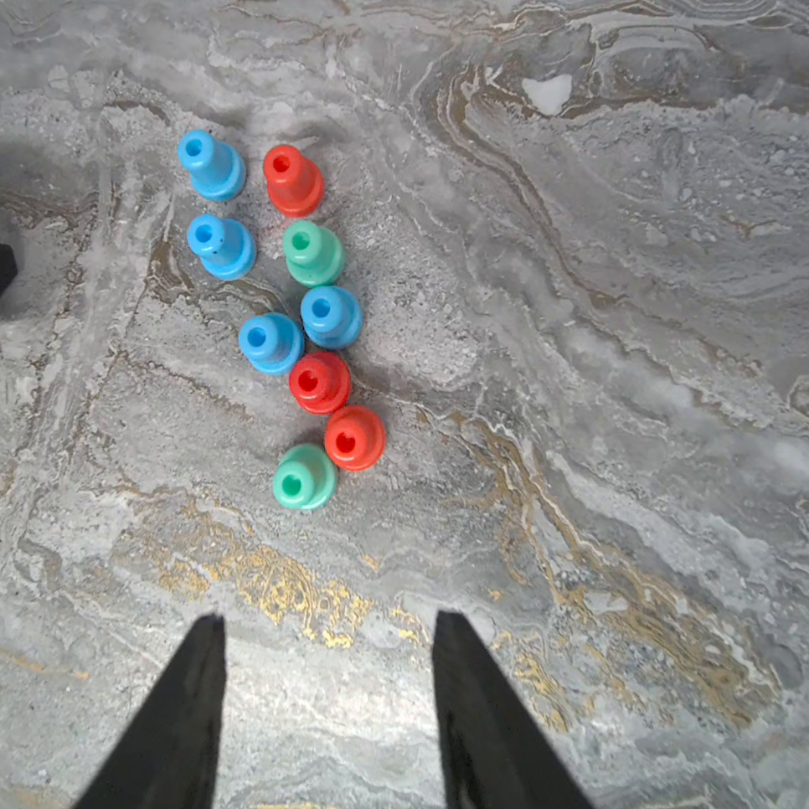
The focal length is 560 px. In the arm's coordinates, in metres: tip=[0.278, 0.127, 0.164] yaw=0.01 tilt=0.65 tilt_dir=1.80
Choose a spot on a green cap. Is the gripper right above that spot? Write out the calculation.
Green cap: at (305, 476)
Where the gripper would land: (395, 516)
Gap right in the picture ≈ -0.033 m
Gap up in the picture ≈ 0.017 m
Picture right, in the arm's axes = (cos(yaw), sin(yaw)) = (cos(0.01), sin(0.01)) = (1.000, 0.010)
Picture up, in the arm's axes = (-sin(yaw), cos(yaw)) = (-0.010, 1.000)
Move = gap right × picture right + gap up × picture up = -0.033 × (1.000, 0.010) + 0.017 × (-0.010, 1.000) = (-0.033, 0.017) m
Goal = tip + move = (0.278, 0.127) + (-0.033, 0.017) = (0.245, 0.144) m
Length of the move = √((-0.033)² + 0.017²) = 0.037 m
Lined up (within 0.02 m)? 0.037 ≥ 0.02, so no
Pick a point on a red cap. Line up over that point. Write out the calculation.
Red cap: at (294, 177)
Where the gripper would land: (395, 516)
Gap right in the picture ≈ -0.039 m
Gap up in the picture ≈ 0.132 m
Picture right, in the arm's axes = (cos(yaw), sin(yaw)) = (cos(0.01), sin(0.01)) = (1.000, 0.010)
Picture up, in the arm's axes = (-sin(yaw), cos(yaw)) = (-0.010, 1.000)
Move = gap right × picture right + gap up × picture up = -0.039 × (1.000, 0.010) + 0.132 × (-0.010, 1.000) = (-0.040, 0.132) m
Goal = tip + move = (0.278, 0.127) + (-0.040, 0.132) = (0.238, 0.259) m
Length of the move = √((-0.040)² + 0.132²) = 0.138 m
Lined up already (within 0.02 m)? 0.138 ≥ 0.02, so no
